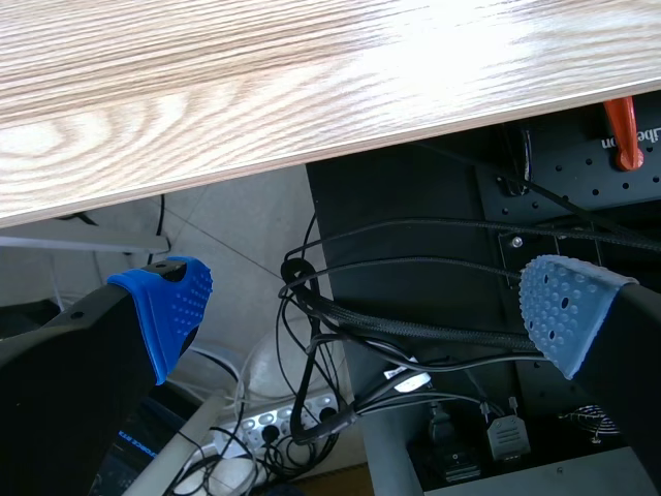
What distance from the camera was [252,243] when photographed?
0.896 m

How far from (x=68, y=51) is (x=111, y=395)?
154 millimetres

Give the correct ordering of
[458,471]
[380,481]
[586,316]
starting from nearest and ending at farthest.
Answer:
[586,316]
[458,471]
[380,481]

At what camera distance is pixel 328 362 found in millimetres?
859

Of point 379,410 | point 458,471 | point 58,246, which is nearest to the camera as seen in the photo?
point 458,471

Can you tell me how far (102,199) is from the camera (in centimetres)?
16.7

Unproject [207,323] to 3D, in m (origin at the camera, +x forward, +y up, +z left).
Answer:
(0.897, -0.150, 0.279)

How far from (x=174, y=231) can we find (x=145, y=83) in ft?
2.562

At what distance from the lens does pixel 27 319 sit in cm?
77.0

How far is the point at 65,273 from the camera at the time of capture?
0.874 m

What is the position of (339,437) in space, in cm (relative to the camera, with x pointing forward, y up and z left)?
(89.2, -40.0, -1.3)

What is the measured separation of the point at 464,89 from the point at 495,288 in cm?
26.9

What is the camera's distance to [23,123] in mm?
163

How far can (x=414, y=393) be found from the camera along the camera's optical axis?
0.373 metres

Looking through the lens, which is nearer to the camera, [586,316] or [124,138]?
[586,316]

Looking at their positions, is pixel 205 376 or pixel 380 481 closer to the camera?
pixel 380 481

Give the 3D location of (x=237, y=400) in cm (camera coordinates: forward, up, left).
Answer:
(87.9, -31.4, 20.9)

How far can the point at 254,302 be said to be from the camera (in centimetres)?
89.8

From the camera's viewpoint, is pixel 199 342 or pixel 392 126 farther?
pixel 199 342

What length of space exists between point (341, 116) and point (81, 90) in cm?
10.6

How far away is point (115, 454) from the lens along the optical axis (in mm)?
664

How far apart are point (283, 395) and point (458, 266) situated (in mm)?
634

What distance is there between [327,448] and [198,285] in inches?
34.37
